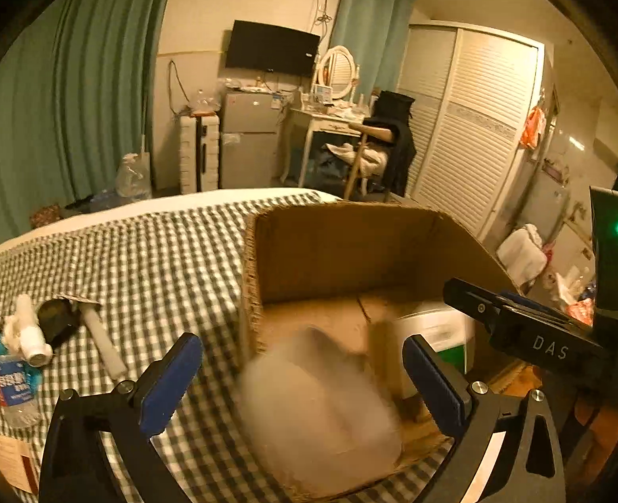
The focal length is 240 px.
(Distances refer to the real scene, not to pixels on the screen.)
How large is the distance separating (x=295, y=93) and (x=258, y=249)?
1.962 m

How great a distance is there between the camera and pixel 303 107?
1.664 meters

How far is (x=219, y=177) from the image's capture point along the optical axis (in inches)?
63.82

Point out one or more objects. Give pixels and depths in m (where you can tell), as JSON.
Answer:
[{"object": "checked cloth", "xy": [153, 264], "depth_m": 0.325}, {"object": "medicine box", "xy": [438, 332]}, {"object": "open cardboard box", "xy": [351, 248], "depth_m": 0.292}, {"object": "small bottle", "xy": [18, 387]}, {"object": "blurred tape roll", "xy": [319, 423]}]

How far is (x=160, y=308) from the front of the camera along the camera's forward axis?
0.277 meters

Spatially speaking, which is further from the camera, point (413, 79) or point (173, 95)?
point (413, 79)

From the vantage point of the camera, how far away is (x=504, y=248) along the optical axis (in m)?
1.355

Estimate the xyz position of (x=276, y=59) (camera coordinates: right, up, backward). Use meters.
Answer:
(-0.241, 1.519, -1.474)

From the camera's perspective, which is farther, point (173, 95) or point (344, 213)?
point (173, 95)

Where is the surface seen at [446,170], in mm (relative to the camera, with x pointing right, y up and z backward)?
(1189, 713, -1795)

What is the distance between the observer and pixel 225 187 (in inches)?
66.07

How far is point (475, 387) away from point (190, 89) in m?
2.072

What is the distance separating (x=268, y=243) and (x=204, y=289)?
0.141 metres

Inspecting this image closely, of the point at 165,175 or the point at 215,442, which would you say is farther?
the point at 165,175

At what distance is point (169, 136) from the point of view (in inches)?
60.29

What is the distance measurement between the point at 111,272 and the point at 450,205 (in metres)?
2.214

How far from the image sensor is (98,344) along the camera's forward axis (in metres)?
0.208

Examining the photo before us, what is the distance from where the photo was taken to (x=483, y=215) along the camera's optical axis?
1.562 meters
